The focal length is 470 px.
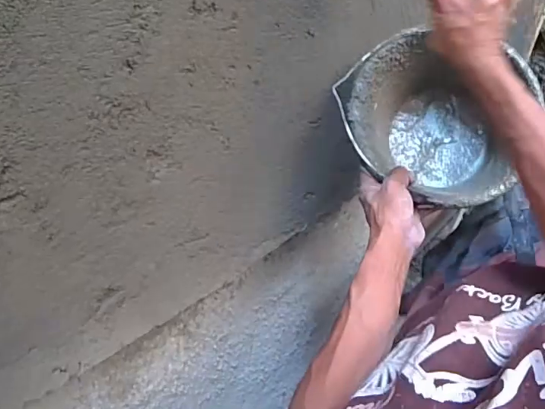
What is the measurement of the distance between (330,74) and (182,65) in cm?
26.7

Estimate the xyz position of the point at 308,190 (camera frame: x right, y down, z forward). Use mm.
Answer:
(60, -23, 770)

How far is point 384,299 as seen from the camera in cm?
48.1

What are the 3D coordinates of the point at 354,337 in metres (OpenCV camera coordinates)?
(0.076, 0.135, 0.460)

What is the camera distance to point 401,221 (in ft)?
1.647

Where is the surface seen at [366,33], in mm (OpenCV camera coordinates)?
(129, -246, 639)

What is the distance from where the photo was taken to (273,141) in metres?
0.614

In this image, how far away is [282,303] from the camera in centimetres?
102.7

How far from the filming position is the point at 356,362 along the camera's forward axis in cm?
44.9

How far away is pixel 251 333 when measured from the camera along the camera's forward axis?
3.177ft

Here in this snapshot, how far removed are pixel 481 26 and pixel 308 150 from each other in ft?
1.253

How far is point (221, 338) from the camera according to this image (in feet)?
2.827

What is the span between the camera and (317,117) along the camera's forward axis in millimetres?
665

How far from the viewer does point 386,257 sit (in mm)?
496

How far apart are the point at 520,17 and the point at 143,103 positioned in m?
0.965
